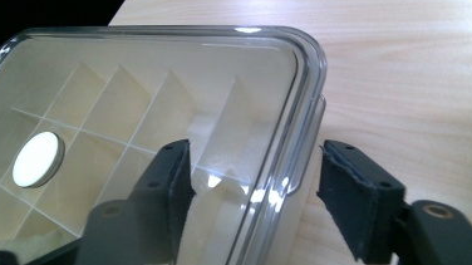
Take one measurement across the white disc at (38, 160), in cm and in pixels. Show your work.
Physical span: about 3.4 cm
Edge pixels: (18, 185), (58, 137)
Span in pixels = sqrt((58 - 18)^2 + (185 - 137)^2) = 62 px
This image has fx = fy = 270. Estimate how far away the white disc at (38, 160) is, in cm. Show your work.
Depth = focal length * physical span / span in pixels = 270 * 3.4 / 62 = 14.8 cm
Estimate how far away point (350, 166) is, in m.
0.08
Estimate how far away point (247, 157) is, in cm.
19.7
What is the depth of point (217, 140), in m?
0.17
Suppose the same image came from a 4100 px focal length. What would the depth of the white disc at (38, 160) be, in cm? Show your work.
Depth = focal length * physical span / span in pixels = 4100 * 3.4 / 62 = 224.8 cm
